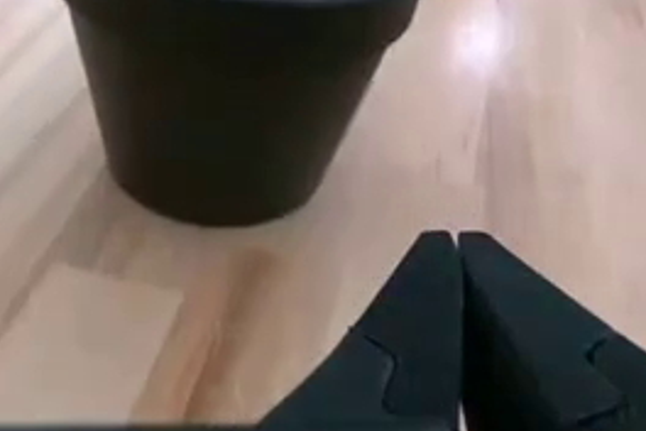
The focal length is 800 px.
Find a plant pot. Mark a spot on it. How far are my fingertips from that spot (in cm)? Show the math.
Where the fingertips would meet: at (461, 276), depth ≈ 11.0 cm
Plant pot: at (226, 77), depth ≈ 21.4 cm
Ahead = object depth - fingertip depth = 21.4 - 11.0 = 10.4 cm
Right of the fingertips ≈ -5.4 cm
Down from the fingertips ≈ -3.5 cm
Distance = √(ahead² + right² + down²) = √(10.4² + (-5.4)² + (-3.5)²) = 12.2 cm
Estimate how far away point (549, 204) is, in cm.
32.2
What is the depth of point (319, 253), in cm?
27.3
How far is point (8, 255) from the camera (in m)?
0.244
